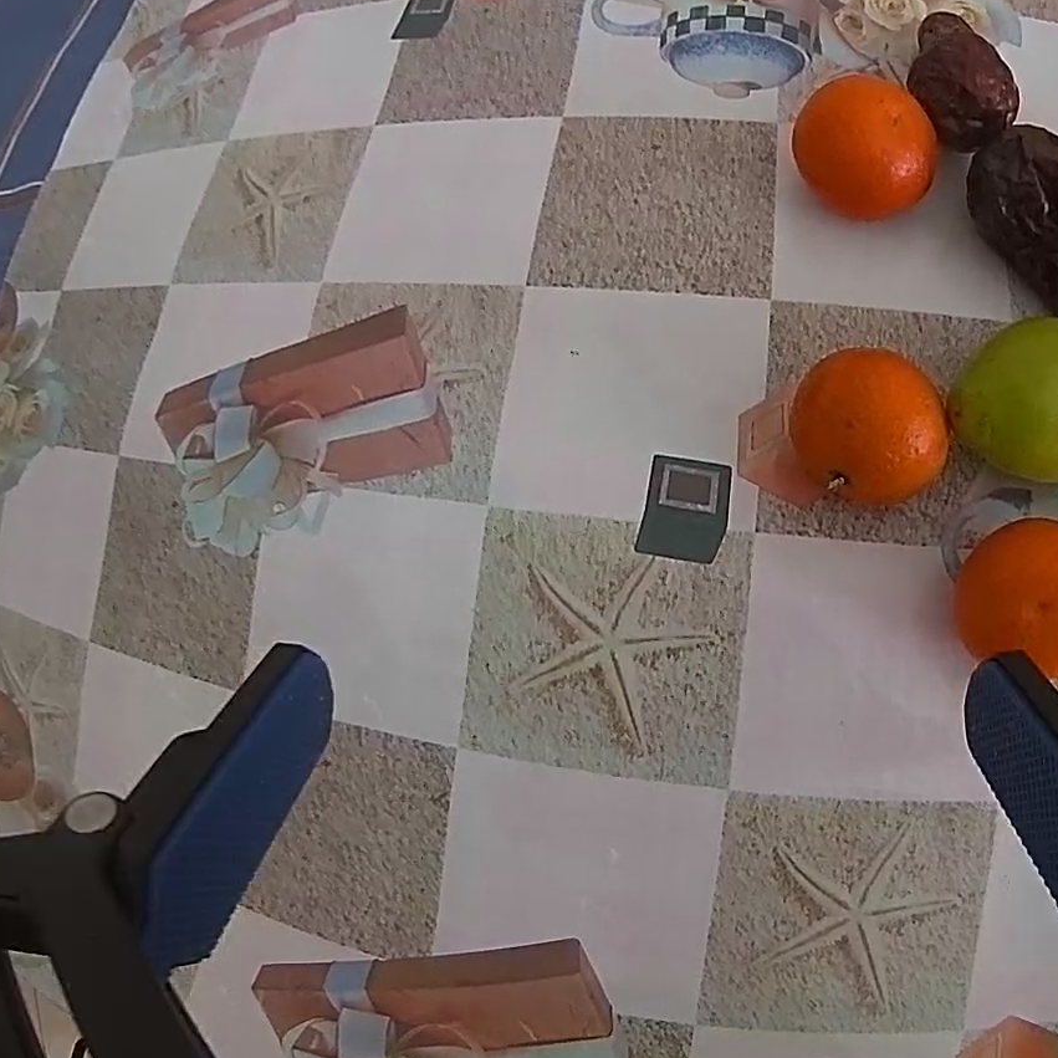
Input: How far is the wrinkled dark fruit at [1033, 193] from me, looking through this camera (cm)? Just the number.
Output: 16.3
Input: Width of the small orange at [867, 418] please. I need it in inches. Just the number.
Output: 1.4
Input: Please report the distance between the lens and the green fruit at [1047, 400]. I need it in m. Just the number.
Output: 0.146
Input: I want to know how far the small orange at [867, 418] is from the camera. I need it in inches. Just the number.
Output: 6.0
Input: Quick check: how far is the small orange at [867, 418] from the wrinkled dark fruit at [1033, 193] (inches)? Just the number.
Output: 3.0
